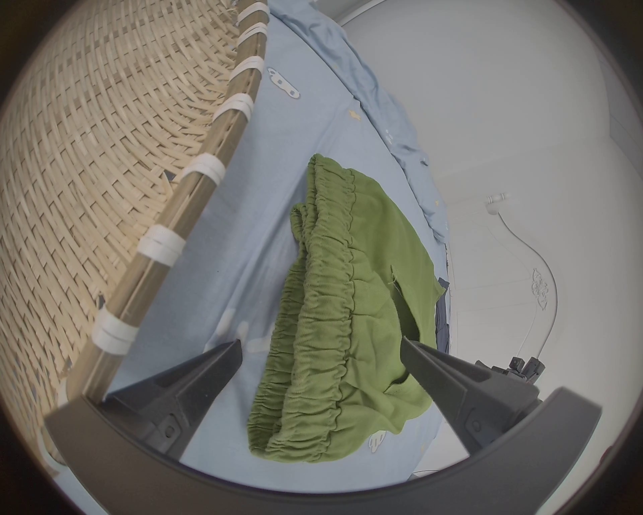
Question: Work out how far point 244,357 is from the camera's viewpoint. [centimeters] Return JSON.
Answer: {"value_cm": 7.7}

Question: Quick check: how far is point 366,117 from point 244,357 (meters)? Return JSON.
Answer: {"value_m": 0.504}

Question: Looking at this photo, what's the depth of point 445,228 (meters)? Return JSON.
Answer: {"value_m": 0.726}

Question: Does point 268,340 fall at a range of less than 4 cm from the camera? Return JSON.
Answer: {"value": false}

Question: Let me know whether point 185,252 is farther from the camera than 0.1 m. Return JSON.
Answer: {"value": false}

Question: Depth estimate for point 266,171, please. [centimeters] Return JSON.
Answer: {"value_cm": 10.9}

